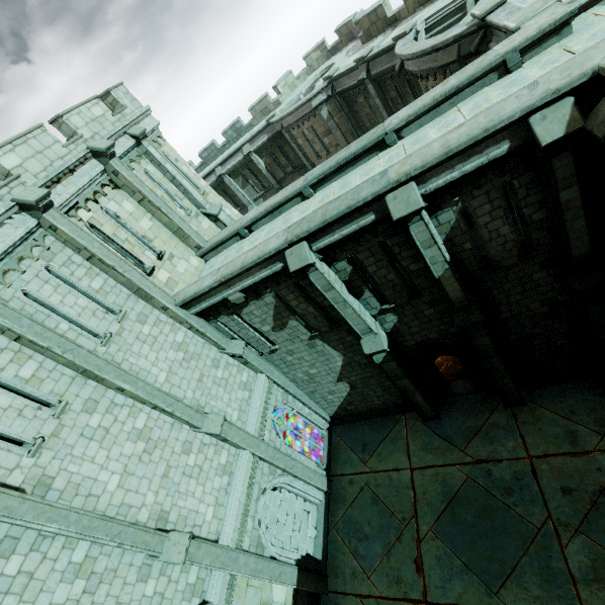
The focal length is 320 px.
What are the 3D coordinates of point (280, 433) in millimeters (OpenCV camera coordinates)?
(-967, 5726, 14347)

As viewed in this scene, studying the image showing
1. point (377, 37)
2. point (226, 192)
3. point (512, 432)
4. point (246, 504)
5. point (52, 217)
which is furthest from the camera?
point (226, 192)

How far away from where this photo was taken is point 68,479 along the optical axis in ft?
26.4

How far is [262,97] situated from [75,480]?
30681 millimetres

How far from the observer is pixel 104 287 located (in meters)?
10.5

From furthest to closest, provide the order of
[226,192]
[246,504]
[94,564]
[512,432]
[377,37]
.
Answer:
1. [226,192]
2. [377,37]
3. [512,432]
4. [246,504]
5. [94,564]

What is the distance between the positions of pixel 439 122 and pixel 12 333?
41.3 ft

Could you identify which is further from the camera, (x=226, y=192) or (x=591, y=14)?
(x=226, y=192)

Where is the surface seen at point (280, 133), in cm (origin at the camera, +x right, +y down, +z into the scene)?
(-187, -1447, 2719)

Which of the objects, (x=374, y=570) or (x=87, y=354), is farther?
(x=374, y=570)

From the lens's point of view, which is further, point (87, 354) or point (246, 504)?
point (246, 504)

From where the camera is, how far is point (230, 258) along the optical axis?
12939 millimetres

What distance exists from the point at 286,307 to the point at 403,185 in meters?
5.87

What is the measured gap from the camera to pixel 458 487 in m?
12.2

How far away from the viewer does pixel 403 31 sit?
51.7 ft

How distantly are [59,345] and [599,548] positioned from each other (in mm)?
15775

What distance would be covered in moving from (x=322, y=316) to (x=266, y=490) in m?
6.95

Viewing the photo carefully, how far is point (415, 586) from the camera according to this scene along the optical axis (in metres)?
11.2

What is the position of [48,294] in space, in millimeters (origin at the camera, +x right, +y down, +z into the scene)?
(-7209, -231, 9066)

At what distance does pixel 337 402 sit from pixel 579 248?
36.8ft

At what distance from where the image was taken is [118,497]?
8.70 meters

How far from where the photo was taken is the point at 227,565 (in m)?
9.80

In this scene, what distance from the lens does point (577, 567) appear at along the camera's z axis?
938cm
